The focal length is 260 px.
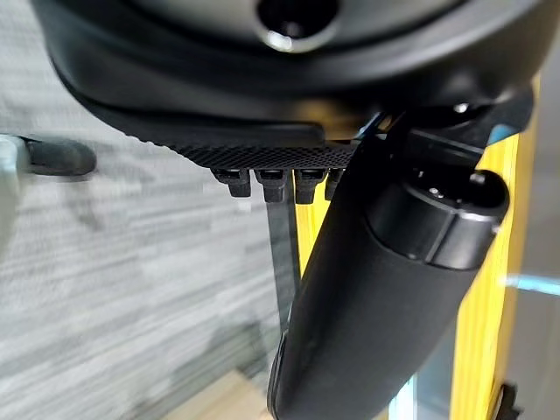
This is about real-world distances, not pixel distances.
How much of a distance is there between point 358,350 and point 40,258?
2.156ft

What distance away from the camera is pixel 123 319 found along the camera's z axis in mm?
626

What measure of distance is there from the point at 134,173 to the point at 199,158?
594 millimetres

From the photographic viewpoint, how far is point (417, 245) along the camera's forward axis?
6.4 cm

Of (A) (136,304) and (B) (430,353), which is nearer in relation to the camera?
(B) (430,353)

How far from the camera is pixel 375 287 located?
7.4 centimetres

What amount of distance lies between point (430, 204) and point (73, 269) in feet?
2.269

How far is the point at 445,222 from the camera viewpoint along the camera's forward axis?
60mm

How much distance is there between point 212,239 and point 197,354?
0.342 meters

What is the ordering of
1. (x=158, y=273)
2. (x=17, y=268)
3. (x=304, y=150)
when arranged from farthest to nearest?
(x=158, y=273) > (x=17, y=268) > (x=304, y=150)

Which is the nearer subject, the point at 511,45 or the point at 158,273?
the point at 511,45

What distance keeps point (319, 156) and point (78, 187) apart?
617 millimetres

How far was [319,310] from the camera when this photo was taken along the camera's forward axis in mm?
88

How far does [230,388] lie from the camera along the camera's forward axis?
28.74 inches

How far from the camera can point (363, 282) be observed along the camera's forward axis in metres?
0.075

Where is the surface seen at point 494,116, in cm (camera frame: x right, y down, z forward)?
(4.4, -2.3, 5.7)

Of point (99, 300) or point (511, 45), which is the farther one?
point (99, 300)

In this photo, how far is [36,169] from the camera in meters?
0.466

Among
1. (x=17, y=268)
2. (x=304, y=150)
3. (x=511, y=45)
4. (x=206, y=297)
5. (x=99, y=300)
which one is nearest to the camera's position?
(x=511, y=45)

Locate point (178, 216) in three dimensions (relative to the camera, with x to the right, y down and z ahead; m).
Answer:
(-0.292, -0.014, 0.678)

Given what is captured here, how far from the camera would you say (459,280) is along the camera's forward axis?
0.068 meters

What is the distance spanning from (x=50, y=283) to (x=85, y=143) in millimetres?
284

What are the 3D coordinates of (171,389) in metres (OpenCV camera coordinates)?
(-0.334, 0.463, 0.734)
